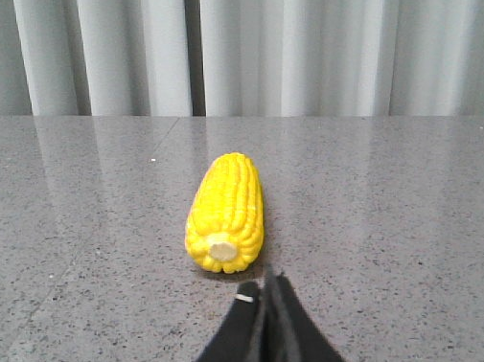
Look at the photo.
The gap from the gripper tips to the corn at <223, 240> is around 17 centimeters.
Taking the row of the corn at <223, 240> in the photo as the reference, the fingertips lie below it.
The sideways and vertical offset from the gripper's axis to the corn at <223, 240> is 2 centimeters left and 6 centimeters down.
